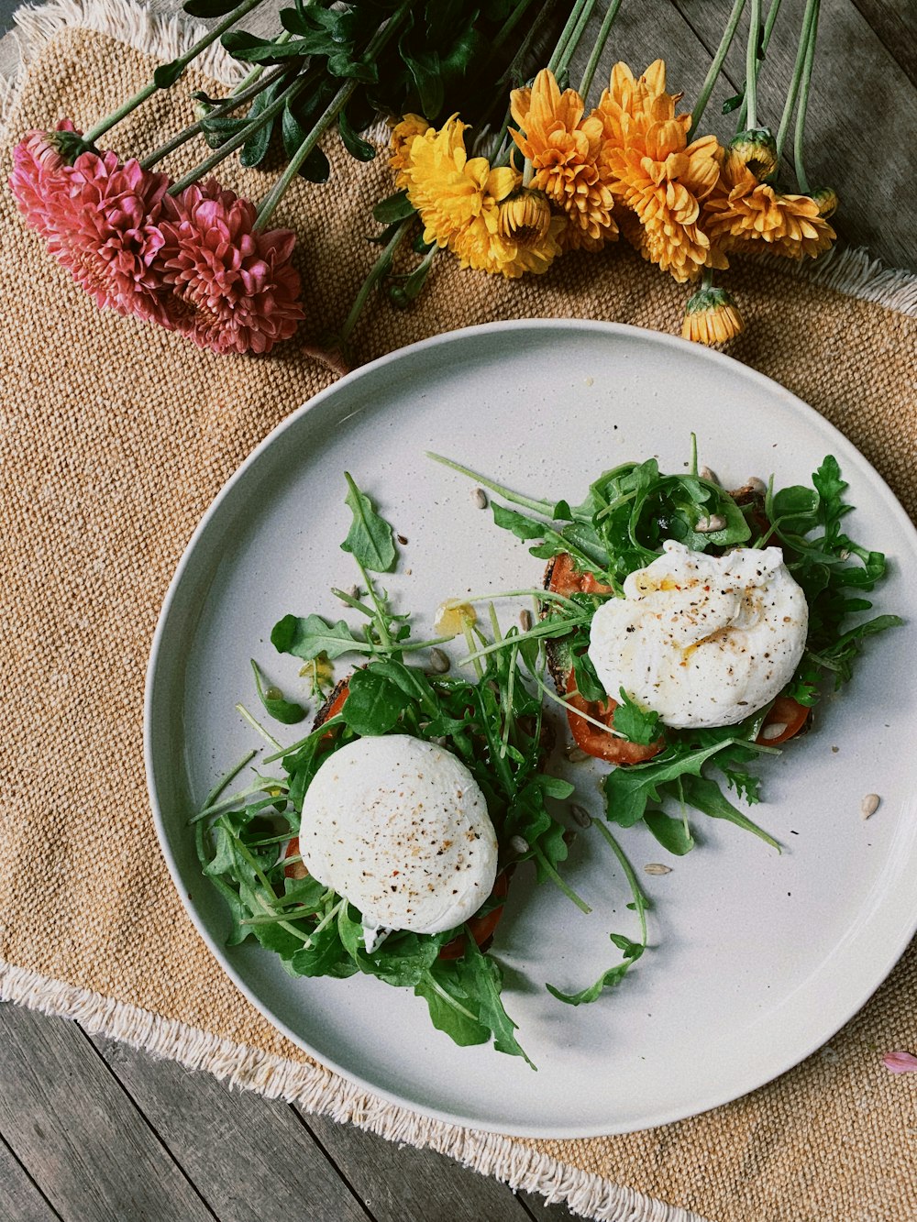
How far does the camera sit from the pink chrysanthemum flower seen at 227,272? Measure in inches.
18.1 in

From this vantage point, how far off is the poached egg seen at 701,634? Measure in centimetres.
45.9 cm

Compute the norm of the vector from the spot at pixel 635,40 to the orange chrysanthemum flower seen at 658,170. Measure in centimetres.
10.7 cm

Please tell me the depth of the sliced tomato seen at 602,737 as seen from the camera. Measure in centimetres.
49.0 cm

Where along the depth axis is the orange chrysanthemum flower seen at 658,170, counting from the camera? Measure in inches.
17.2 in

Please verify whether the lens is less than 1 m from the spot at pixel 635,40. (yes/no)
yes

